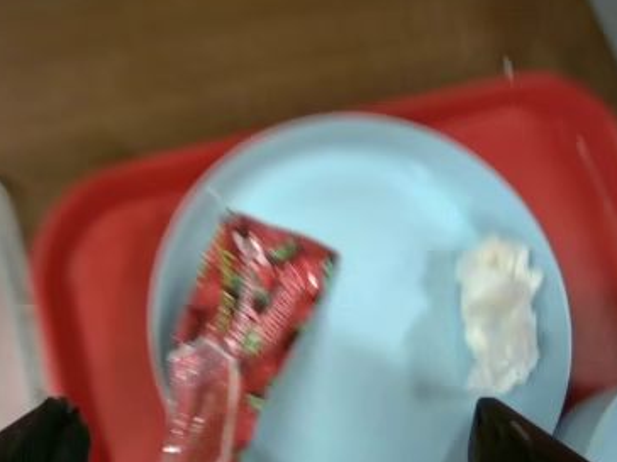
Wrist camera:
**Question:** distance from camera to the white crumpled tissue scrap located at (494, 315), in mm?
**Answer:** 264mm

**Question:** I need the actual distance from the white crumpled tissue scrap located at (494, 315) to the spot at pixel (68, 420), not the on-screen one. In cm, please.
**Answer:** 21.7cm

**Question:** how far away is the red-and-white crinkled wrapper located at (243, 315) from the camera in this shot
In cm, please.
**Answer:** 22.8cm

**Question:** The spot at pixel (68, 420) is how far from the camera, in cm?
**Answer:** 8.7cm

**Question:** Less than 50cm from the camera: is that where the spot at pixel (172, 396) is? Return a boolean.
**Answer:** True

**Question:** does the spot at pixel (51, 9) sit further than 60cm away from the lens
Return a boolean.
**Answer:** False

